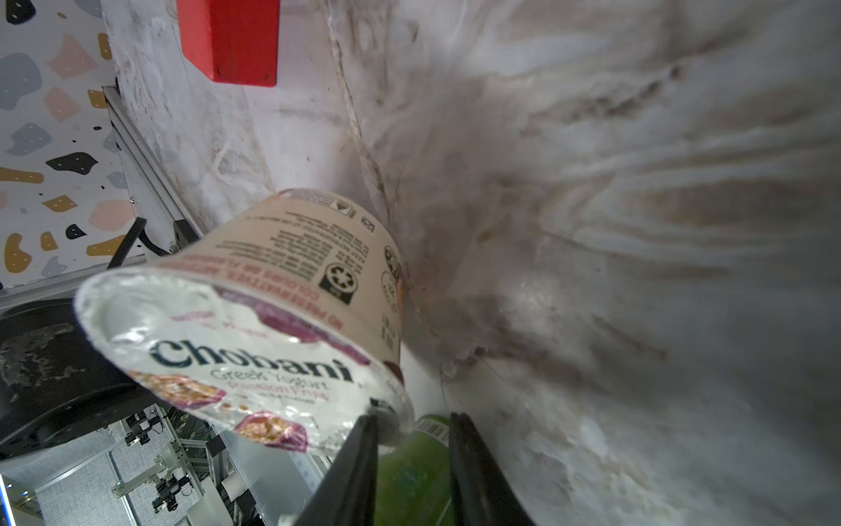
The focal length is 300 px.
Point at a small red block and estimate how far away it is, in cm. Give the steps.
Position in the image: (229, 30)
Opposite edges: (181, 43), (277, 43)
Apparent size = 277 − 181 = 96 px
Physical size ≈ 4.0 cm
Distance from the camera = focal length × physical size / apparent size = 300 × 4.0 / 96 = 12.5 cm
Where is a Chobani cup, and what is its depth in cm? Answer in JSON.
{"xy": [252, 327], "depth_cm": 6.9}
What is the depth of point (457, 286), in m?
0.112
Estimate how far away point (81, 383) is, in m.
0.190
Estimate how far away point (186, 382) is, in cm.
9.1
